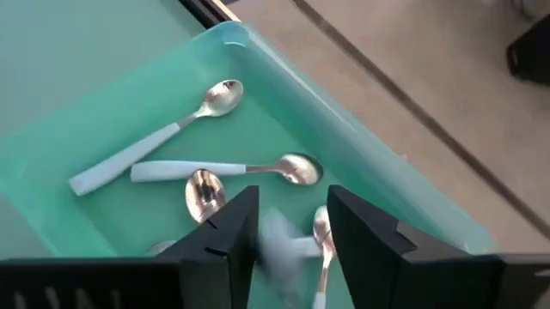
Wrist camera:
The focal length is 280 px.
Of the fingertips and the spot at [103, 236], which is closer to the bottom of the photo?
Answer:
the spot at [103, 236]
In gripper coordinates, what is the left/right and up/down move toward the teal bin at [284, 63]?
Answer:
0.1in left, then 1.8in up
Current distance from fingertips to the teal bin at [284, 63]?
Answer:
5.7in
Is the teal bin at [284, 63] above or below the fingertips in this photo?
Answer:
above
